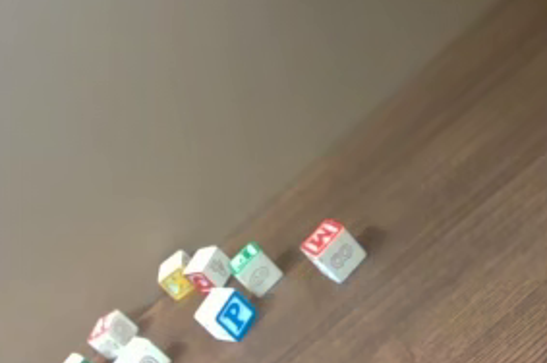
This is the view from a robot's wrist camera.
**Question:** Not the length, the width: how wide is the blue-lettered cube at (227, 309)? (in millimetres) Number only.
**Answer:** 41

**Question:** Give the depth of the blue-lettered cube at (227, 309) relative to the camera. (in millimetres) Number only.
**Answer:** 489

